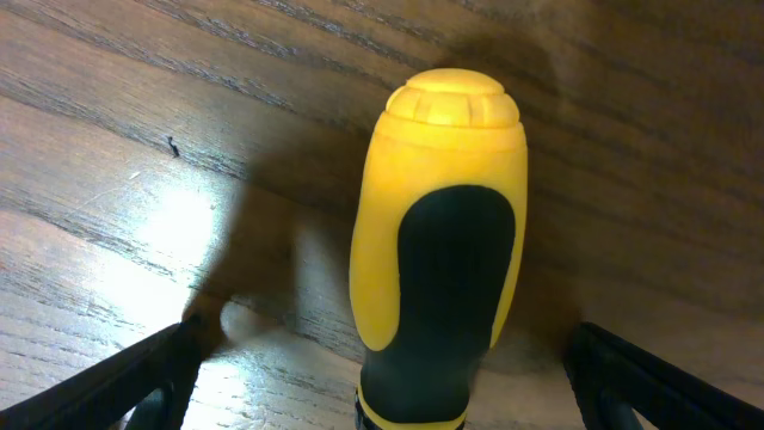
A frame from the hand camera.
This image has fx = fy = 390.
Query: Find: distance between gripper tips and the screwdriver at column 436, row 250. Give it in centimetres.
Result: 4.5
